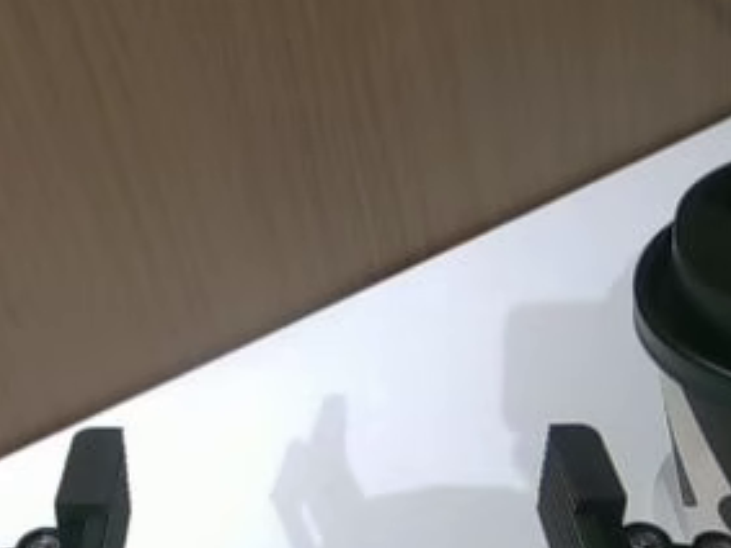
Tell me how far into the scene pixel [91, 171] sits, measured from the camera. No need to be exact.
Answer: 37 cm.
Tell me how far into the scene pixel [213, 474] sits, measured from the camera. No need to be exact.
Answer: 38 cm.
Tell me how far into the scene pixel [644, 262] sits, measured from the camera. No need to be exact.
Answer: 23 cm.
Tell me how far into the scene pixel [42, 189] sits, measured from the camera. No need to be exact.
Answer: 36 cm.
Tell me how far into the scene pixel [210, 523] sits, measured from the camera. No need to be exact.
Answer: 36 cm.
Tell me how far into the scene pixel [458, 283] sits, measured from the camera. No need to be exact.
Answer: 45 cm.
